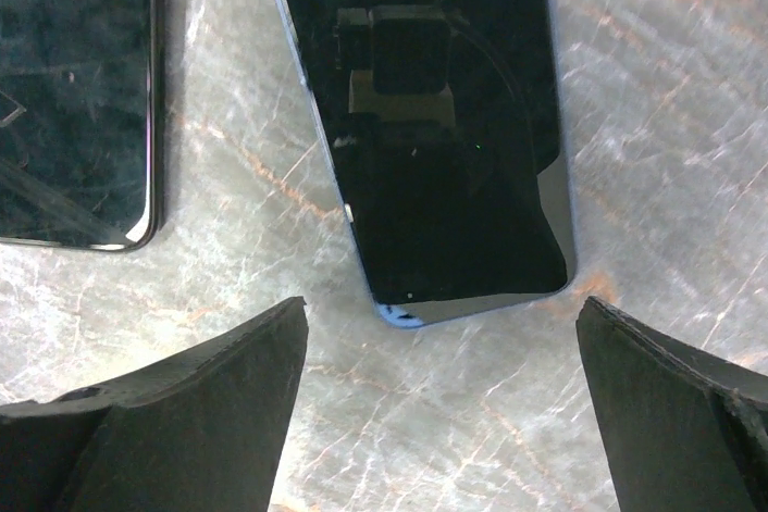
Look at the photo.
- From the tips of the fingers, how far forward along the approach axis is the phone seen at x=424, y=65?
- 4.2 centimetres.
